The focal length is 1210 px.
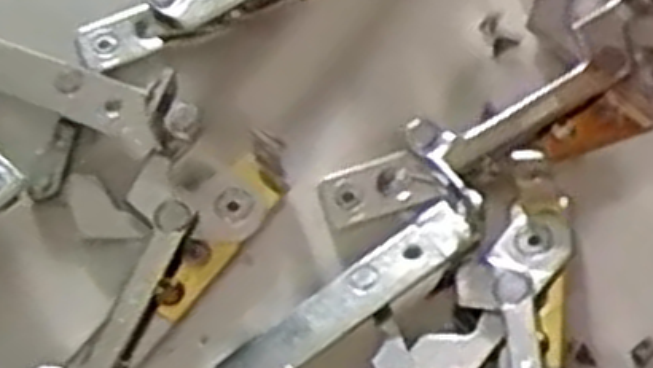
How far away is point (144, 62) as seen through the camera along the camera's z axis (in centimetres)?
42.6

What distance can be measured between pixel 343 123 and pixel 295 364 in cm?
9.3

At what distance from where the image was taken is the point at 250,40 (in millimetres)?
435

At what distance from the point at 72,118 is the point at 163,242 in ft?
0.182

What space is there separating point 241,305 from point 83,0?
125 mm

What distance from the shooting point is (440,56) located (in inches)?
17.47

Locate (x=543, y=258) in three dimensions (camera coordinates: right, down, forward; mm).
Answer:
(72, 25, 403)

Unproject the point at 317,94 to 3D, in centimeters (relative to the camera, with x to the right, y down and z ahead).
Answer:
(-0.3, -3.2, 43.9)

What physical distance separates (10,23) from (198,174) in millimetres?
87

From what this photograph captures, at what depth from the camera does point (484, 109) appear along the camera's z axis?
17.01 inches

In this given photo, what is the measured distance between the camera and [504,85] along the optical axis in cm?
43.7

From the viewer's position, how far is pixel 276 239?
16.58 inches

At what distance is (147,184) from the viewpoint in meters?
0.417

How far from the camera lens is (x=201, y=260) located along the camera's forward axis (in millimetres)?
411

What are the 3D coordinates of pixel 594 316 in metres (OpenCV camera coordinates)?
(0.091, 0.045, 0.413)

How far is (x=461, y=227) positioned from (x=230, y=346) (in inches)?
3.49

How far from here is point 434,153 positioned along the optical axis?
417 mm
